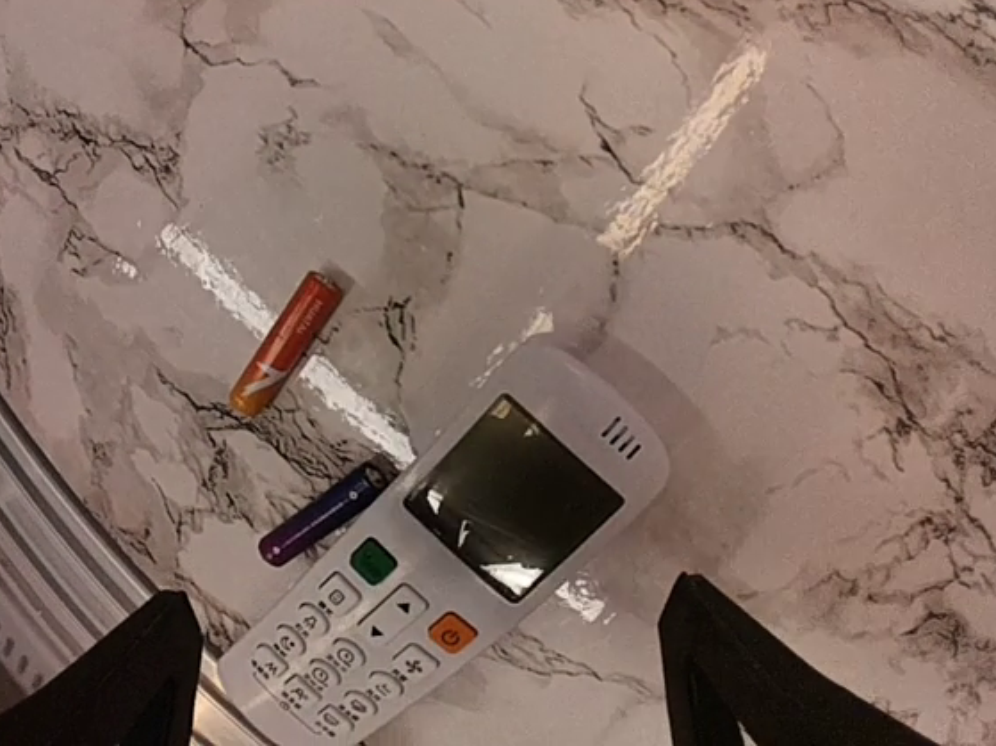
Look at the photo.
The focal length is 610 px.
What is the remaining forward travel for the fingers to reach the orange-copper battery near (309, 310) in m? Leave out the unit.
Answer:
0.077
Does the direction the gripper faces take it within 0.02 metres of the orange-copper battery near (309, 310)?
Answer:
No.
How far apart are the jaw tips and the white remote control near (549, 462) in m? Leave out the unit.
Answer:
0.047
